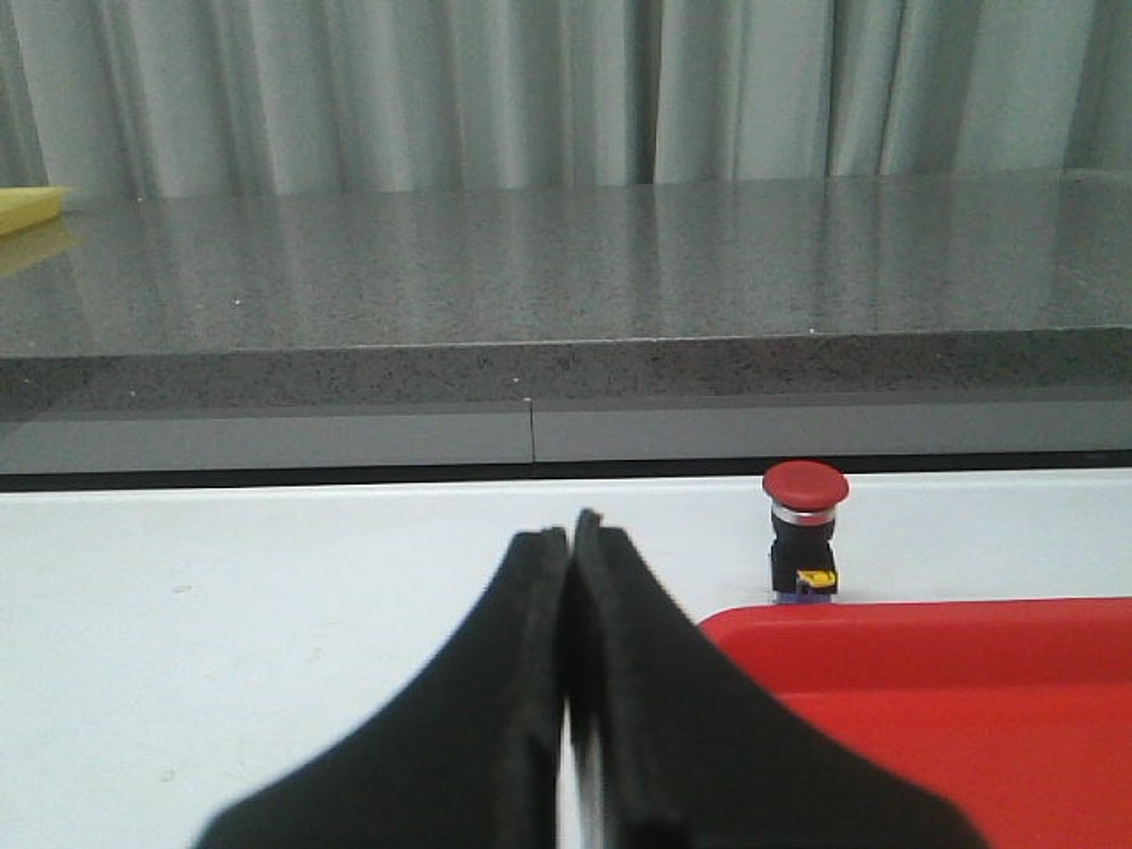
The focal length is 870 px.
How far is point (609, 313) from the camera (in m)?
0.589
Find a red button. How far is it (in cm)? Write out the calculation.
Pixel: (803, 485)
Edge pixels: (763, 486), (848, 486)
Size in the image = 848 - 763 = 85 px
True size ≈ 3.8 cm
Depth = focal length × true size / size in the image = 870 × 3.8 / 85 = 38.9 cm
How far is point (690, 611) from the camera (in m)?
0.441
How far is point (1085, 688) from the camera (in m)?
0.373
